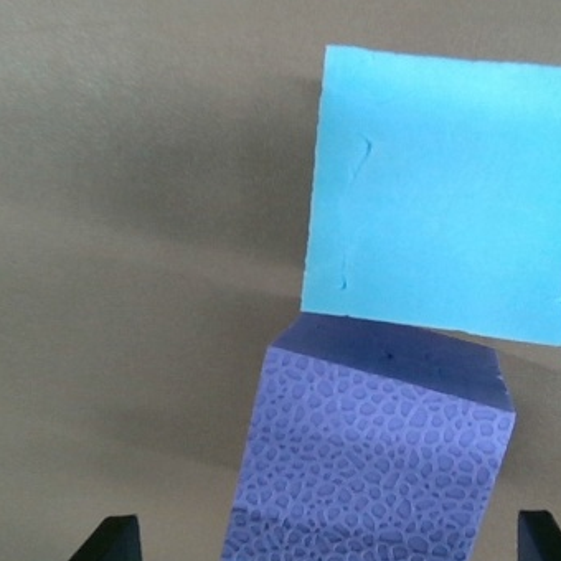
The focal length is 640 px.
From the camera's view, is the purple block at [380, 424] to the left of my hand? No.
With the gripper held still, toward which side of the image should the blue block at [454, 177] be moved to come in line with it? Left.
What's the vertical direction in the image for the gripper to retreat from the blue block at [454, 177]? Down.
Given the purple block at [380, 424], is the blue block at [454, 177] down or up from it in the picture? Up.
